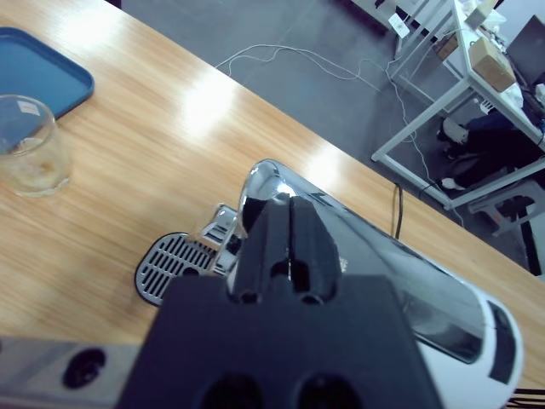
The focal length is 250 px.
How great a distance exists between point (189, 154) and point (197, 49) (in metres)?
1.54

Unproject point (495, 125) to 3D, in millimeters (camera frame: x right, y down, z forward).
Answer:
(1526, -643, 1763)

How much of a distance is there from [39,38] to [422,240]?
0.72 meters

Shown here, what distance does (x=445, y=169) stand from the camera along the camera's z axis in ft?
7.09

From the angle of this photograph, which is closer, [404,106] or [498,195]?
[498,195]

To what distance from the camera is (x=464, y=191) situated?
77.80 inches

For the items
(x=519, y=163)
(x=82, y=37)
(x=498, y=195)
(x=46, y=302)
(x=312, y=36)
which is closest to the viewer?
(x=46, y=302)

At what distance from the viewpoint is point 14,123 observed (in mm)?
228

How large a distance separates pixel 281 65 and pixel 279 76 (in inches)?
5.05

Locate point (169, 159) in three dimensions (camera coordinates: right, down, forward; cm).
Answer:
(-15.4, -7.9, 35.3)

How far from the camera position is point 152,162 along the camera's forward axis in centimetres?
34.1

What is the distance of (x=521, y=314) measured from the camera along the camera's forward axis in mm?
541

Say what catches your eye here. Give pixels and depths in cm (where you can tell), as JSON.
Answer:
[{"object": "drip tray", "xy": [169, 264], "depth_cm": 27.6}, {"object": "coffee machine", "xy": [383, 273]}, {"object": "glass cup", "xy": [30, 158]}, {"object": "blue tray", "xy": [38, 72], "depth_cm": 32.4}]

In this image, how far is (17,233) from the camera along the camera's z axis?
25.0cm

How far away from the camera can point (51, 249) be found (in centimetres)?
25.8

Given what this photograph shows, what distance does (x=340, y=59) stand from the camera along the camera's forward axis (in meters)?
2.22

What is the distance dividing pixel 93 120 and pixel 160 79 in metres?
0.13

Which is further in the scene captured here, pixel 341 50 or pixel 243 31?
pixel 341 50
